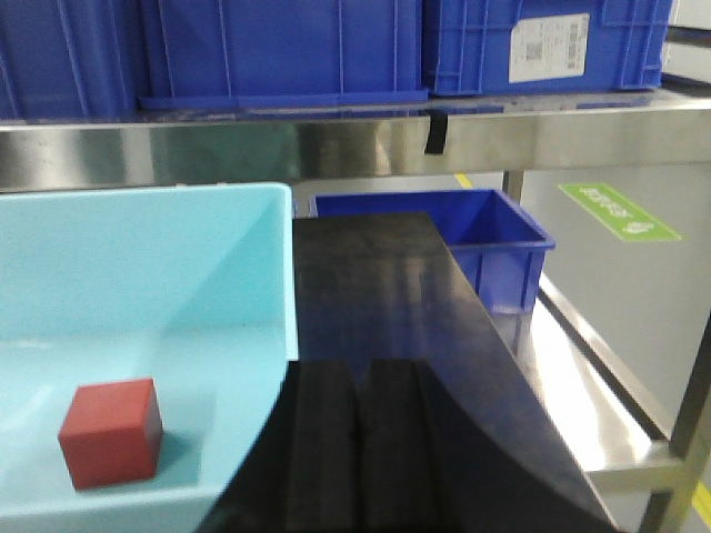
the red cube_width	0.049 m.
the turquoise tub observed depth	0.354 m.
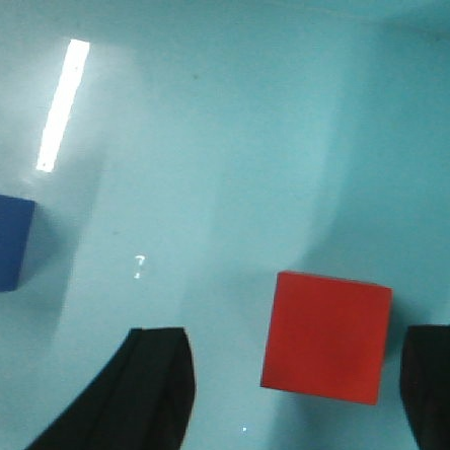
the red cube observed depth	0.158 m.
